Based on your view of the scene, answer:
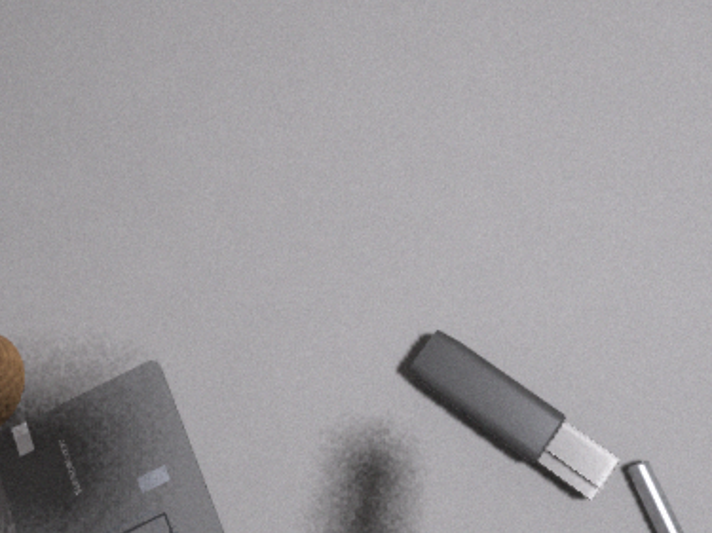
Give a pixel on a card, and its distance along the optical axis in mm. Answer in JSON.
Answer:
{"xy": [124, 532], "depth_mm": 233}

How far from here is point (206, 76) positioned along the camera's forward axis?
0.26m

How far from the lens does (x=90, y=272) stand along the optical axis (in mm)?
253

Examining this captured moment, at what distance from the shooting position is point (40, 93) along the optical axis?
270mm

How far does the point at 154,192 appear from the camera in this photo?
0.26 m

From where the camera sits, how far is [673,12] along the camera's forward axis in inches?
9.63

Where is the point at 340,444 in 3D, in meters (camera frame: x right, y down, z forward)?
(-0.004, 0.046, 0.231)

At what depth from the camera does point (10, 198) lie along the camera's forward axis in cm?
26.3

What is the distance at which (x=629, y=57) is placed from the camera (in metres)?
0.24

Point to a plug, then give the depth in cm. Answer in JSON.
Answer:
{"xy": [513, 414], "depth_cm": 21.5}

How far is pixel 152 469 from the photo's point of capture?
9.28 inches

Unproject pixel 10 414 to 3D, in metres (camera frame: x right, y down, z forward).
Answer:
(-0.098, 0.042, 0.244)
